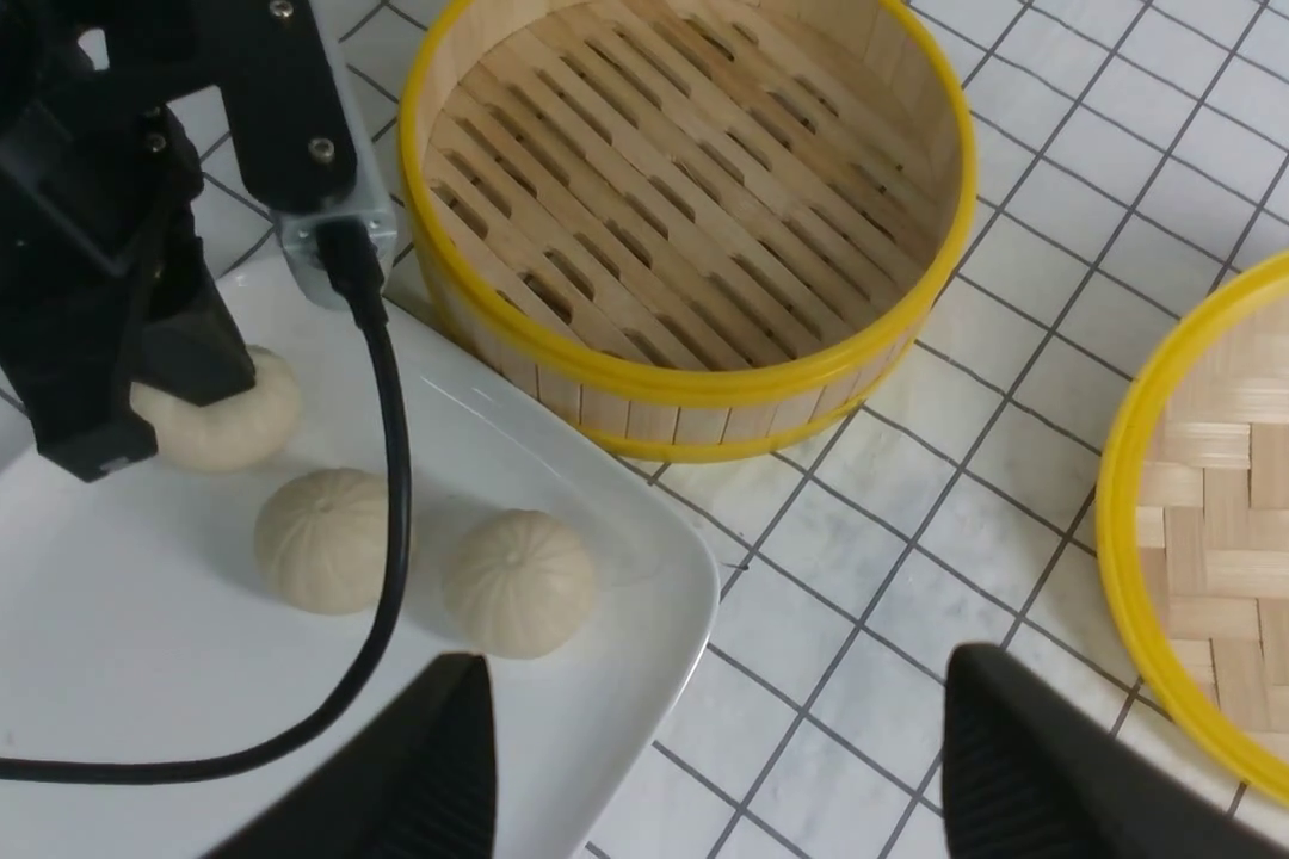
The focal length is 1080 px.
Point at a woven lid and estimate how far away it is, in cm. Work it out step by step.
Pixel: (1258, 500)
Endpoints: (1254, 269), (1254, 786)
Size in pixels = 786 - 269 = 517 px
True size ≈ 18.4 cm
Distance from the camera = focal length × true size / size in pixels = 1080 × 18.4 / 517 = 38.4 cm
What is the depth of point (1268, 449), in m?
0.403
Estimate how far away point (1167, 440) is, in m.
0.403
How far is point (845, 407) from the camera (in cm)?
42.6
